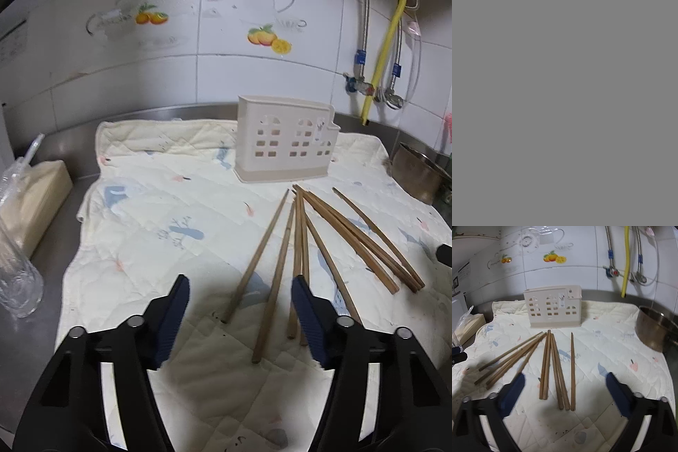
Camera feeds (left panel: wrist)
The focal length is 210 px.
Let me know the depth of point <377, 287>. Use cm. roughly 20.0 cm
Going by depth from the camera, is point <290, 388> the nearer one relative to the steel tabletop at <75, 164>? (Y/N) Y
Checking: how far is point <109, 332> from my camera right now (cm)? roughly 7.2 cm
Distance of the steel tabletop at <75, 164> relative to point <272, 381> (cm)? roughly 51.8 cm
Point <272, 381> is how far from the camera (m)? roughly 0.139 m
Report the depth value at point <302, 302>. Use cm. roughly 9.5 cm
